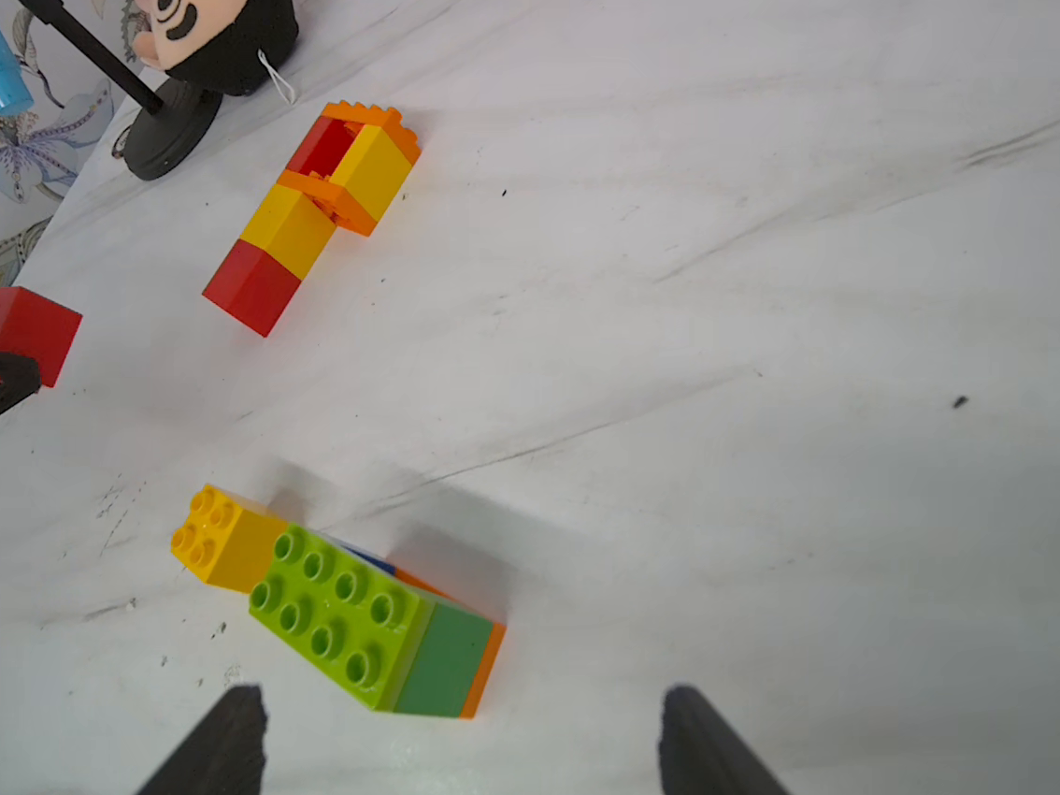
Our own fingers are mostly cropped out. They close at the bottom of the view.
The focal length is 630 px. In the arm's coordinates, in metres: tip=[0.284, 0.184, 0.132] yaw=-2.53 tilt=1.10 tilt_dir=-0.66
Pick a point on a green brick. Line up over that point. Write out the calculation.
Green brick: pixel (351, 619)
Going straight down, the gripper lands at: (667, 765)
Gap right in the picture ≈ -0.076 m
Gap up in the picture ≈ 0.035 m
Picture right, in the arm's axes = (cos(yaw), sin(yaw)) = (cos(-2.53), sin(-2.53)) = (-0.819, -0.574)
Picture up, in the arm's axes = (-sin(yaw), cos(yaw)) = (0.574, -0.819)
Move = gap right · picture right + gap up · picture up = -0.076 · (-0.819, -0.574) + 0.035 · (0.574, -0.819) = (0.082, 0.015) m
New position = tip + move = (0.284, 0.184) + (0.082, 0.015) = (0.366, 0.199) m
Length of the move = √(0.082² + 0.015²) = 0.083 m
Lined up before the move (within 0.02 m)? 0.083 ≥ 0.02, so no
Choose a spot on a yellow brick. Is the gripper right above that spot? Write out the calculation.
Yellow brick: pixel (289, 229)
Going straight down, the gripper lands at: (667, 765)
Gap right in the picture ≈ -0.166 m
Gap up in the picture ≈ 0.249 m
Picture right, in the arm's axes = (cos(yaw), sin(yaw)) = (cos(-2.53), sin(-2.53)) = (-0.819, -0.574)
Picture up, in the arm's axes = (-sin(yaw), cos(yaw)) = (0.574, -0.819)
Move = gap right · picture right + gap up · picture up = -0.166 · (-0.819, -0.574) + 0.249 · (0.574, -0.819) = (0.279, -0.109) m
New position = tip + move = (0.284, 0.184) + (0.279, -0.109) = (0.563, 0.075) m
Length of the move = √(0.279² + (-0.109)²) = 0.300 m
Lined up (within 0.02 m)? 0.300 ≥ 0.02, so no
